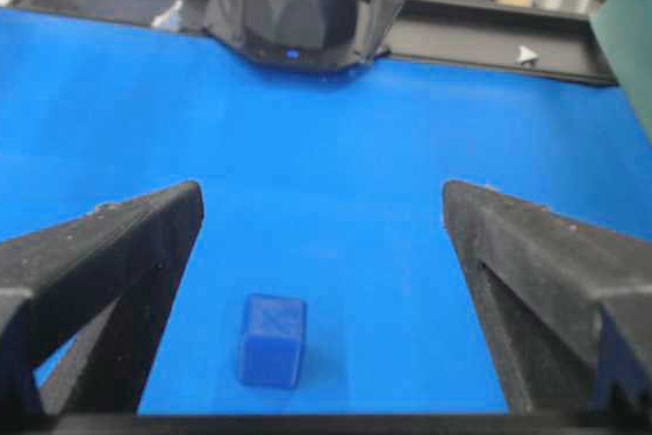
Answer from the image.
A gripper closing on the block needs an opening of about thirty-seven millimetres.
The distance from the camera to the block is four hundred thirty-nine millimetres.
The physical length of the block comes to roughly fifty-five millimetres.
